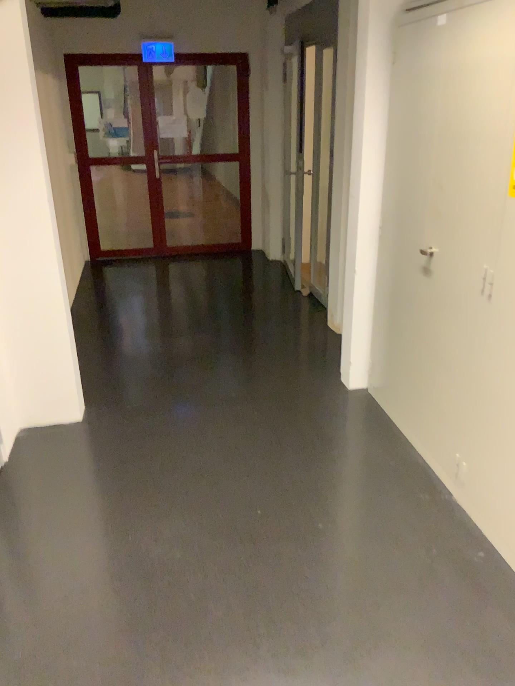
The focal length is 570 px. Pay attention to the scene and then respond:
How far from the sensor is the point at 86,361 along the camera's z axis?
381cm

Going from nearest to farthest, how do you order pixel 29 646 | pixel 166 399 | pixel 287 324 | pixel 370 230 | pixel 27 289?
pixel 29 646 < pixel 27 289 < pixel 370 230 < pixel 166 399 < pixel 287 324

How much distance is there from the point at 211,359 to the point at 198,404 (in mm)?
637

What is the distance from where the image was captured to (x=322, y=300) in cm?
489

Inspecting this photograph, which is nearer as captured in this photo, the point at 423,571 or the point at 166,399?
the point at 423,571

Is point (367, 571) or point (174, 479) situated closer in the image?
point (367, 571)

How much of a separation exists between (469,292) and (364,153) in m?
1.06

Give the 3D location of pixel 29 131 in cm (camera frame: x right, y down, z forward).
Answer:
(-101, -91, 253)

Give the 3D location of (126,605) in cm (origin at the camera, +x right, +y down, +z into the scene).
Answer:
(-44, 91, 190)

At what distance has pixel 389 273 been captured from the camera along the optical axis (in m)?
2.85

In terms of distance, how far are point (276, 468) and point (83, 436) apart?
3.35 ft

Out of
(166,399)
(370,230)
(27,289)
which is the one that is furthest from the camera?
(166,399)

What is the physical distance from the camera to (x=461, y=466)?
230 centimetres

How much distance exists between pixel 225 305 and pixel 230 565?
9.64 feet

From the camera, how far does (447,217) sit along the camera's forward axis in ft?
7.33

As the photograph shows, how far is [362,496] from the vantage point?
242 centimetres

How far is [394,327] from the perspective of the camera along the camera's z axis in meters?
2.85

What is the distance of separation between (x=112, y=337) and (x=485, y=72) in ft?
9.98

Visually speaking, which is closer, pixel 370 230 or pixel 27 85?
pixel 27 85

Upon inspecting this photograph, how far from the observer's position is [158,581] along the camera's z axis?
2.00m

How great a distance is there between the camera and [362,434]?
288 centimetres

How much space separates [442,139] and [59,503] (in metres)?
2.17

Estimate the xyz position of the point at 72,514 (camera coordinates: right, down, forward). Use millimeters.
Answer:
(-760, 740, 2346)
